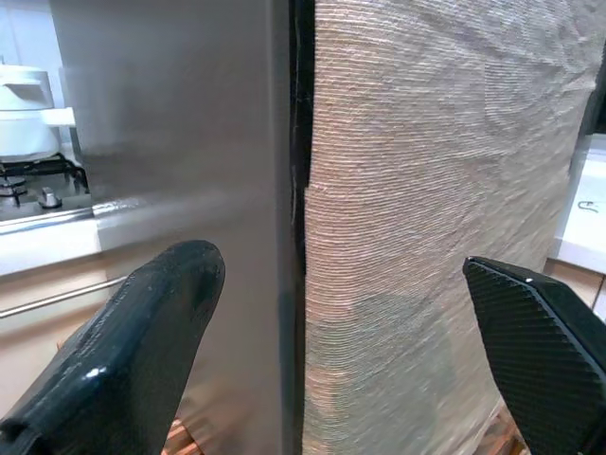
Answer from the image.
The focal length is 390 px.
Operator: Okay, how far behind the cloth at (436, 218) does pixel (56, 304) sit? Reply in plain English.
Robot: Pixel (56, 304) is 330 mm farther back.
Operator: Roughly how much farther back than pixel (483, 64) is pixel (555, 45)? Reply in plain English.
Robot: Pixel (555, 45) is 55 mm farther back.
Operator: What's the depth of pixel (399, 94) in this frame? Reply in plain English.
Robot: It's roughly 159 mm from the lens.
Operator: What's the range from the camera to pixel (280, 119)? Reply in plain English.
Robot: I'd say 168 mm.
Operator: I'd like to know the distance between pixel (280, 119) and the cloth at (436, 218). Reply in plain English.
Robot: That's roughly 104 mm.
Operator: Let me check the distance from pixel (465, 32) to pixel (399, 94). Reply in plain English.
Robot: Roughly 50 mm in a straight line.
